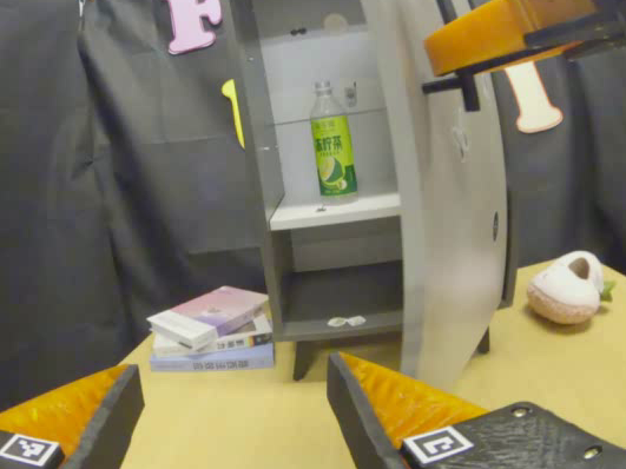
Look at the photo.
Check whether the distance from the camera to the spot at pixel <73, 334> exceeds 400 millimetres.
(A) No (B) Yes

(B)

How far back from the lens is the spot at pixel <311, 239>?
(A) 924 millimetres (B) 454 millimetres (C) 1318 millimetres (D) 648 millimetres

(A)

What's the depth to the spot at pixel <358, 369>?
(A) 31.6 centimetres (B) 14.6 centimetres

(B)

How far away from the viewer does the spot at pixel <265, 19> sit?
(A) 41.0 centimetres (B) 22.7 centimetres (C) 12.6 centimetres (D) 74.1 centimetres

(D)

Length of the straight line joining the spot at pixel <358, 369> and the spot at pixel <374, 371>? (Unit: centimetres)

0.7 centimetres

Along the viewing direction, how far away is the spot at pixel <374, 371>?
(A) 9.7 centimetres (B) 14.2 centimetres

(B)

